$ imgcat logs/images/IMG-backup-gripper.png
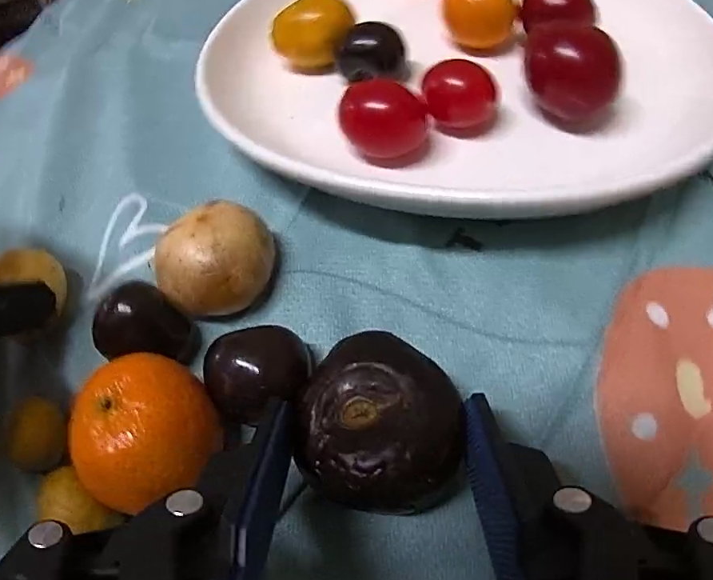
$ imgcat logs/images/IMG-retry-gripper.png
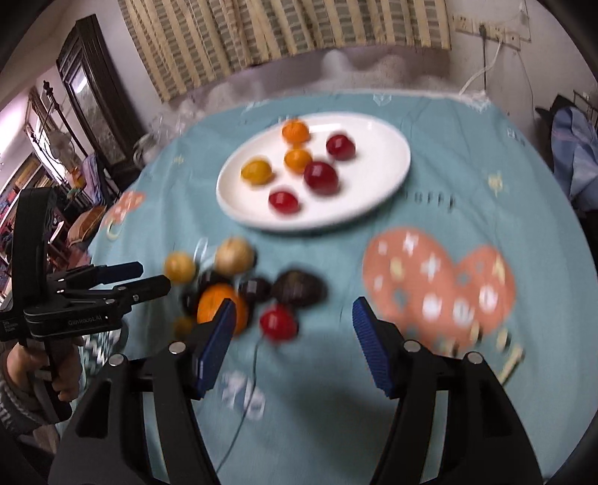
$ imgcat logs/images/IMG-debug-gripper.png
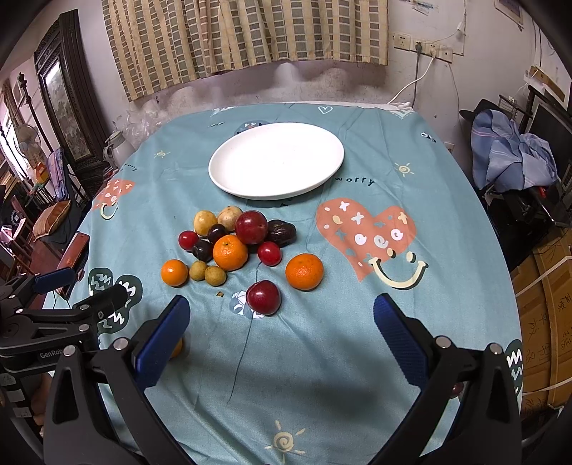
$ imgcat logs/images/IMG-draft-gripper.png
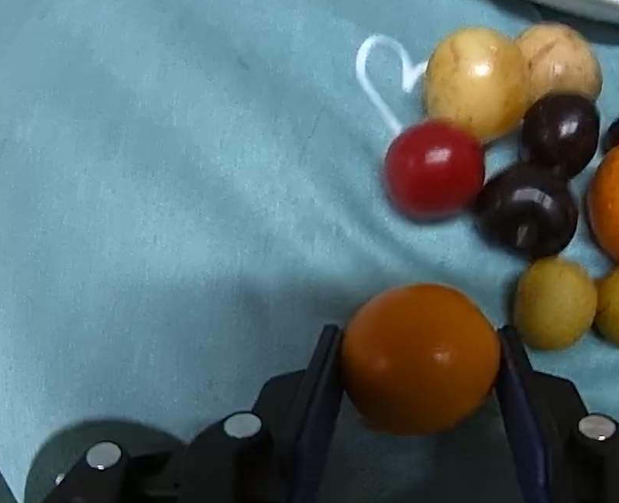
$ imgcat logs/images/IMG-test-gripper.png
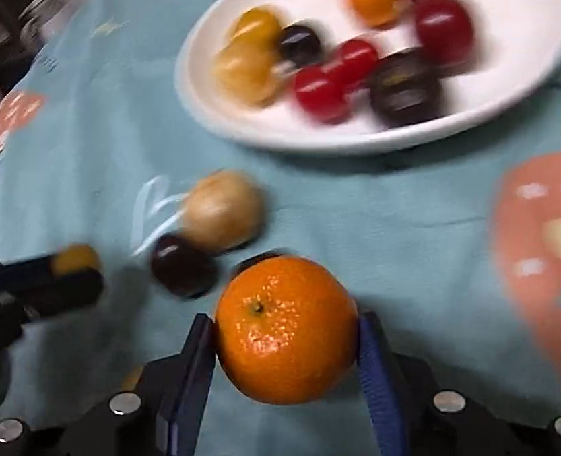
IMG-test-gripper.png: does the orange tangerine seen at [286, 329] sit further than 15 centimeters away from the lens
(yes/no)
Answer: No
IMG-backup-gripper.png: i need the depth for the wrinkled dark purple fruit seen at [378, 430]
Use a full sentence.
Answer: Relative to the camera, the wrinkled dark purple fruit seen at [378, 430] sits at a depth of 11.0 centimeters.
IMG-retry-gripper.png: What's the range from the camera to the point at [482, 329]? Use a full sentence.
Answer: From where the picture was taken, the point at [482, 329] is about 12.8 centimeters away.
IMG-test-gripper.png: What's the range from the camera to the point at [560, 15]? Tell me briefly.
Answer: The depth of the point at [560, 15] is 16.6 centimeters.
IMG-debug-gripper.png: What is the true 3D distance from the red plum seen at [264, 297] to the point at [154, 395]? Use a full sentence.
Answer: The actual distance between the red plum seen at [264, 297] and the point at [154, 395] is close to 19.7 centimeters.
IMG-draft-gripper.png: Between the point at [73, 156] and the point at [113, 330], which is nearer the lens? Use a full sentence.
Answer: Checking the point at [113, 330] against the point at [73, 156], the one with less depth is the point at [113, 330].
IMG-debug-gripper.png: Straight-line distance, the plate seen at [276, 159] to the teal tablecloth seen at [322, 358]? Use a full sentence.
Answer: Going straight from the plate seen at [276, 159] to the teal tablecloth seen at [322, 358] covers 35.9 centimeters.
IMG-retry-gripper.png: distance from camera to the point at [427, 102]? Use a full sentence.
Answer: The estimated depth of the point at [427, 102] from the camera is 35.7 centimeters.
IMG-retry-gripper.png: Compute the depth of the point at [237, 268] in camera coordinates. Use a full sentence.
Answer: The point at [237, 268] has a depth from the camera of 21.9 centimeters.
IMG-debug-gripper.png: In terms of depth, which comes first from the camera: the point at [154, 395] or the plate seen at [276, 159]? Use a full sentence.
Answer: The nearer to the camera, of the point at [154, 395] and the plate seen at [276, 159], is the point at [154, 395].
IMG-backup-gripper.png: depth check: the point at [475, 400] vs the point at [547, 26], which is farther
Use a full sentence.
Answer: Of the point at [475, 400] and the point at [547, 26], the one with the larger depth is the point at [547, 26].
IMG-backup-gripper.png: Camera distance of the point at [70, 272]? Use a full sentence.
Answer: The camera sees the point at [70, 272] at a depth of 19.0 centimeters.
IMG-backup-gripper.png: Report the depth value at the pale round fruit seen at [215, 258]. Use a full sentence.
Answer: The pale round fruit seen at [215, 258] lies at roughly 14.6 centimeters from the camera.
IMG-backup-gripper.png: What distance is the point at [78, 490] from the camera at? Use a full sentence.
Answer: The z-distance from the camera to the point at [78, 490] is 11.8 centimeters.
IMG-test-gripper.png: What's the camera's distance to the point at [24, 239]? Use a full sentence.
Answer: Relative to the camera, the point at [24, 239] sits at a depth of 28.4 centimeters.
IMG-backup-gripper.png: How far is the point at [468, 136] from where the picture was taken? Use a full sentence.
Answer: The z-distance from the camera to the point at [468, 136] is 18.3 centimeters.
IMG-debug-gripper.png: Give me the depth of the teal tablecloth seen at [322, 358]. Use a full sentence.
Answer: Along the camera's viewing axis, the teal tablecloth seen at [322, 358] is 20.4 centimeters out.
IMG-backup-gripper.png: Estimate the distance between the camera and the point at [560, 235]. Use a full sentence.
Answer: From where the picture was taken, the point at [560, 235] is about 15.5 centimeters away.
